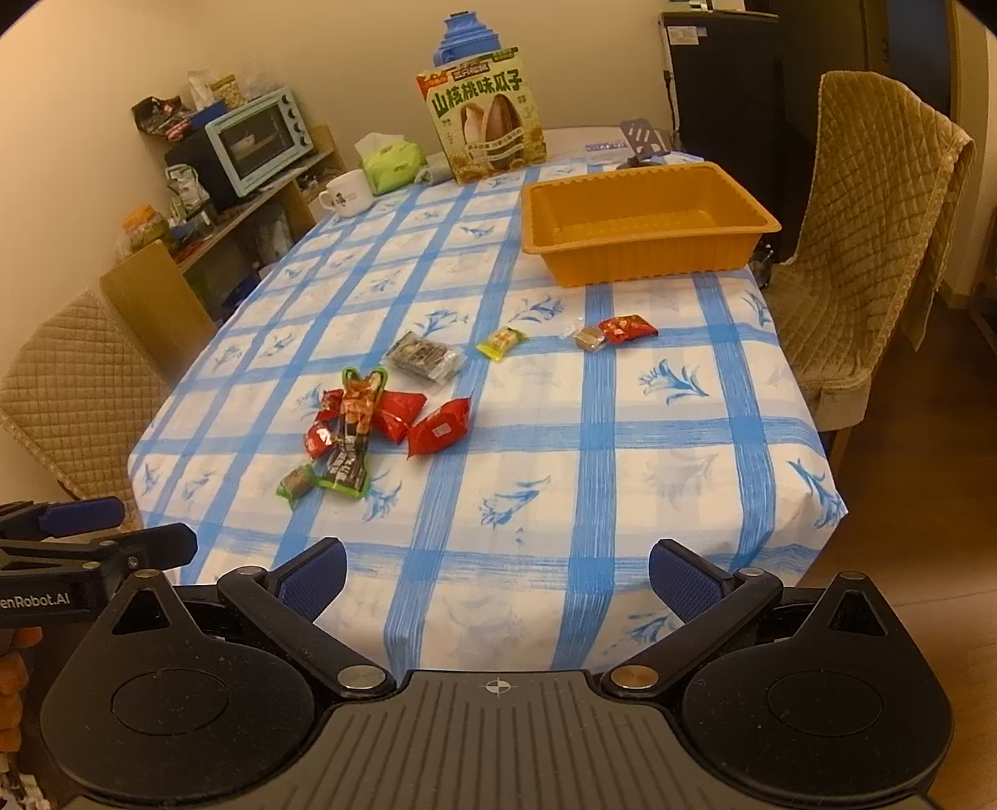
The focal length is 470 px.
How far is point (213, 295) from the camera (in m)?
1.442
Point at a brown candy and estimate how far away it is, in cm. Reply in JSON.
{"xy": [589, 338], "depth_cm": 42.0}
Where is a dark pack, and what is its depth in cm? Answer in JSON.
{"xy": [353, 437], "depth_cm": 38.0}
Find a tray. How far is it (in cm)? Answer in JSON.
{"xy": [648, 262], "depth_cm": 45.7}
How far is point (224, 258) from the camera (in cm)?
149.8
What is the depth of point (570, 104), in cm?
123.1
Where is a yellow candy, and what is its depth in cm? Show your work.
Position in the image: (500, 341)
Opposite edges: (485, 355), (516, 329)
Apparent size = √((516 − 485)² + (355 − 329)²) = 40 px
Actual size ≈ 4.0 cm
Depth = focal length × actual size / apparent size = 470 × 4.0 / 40 = 47.0 cm
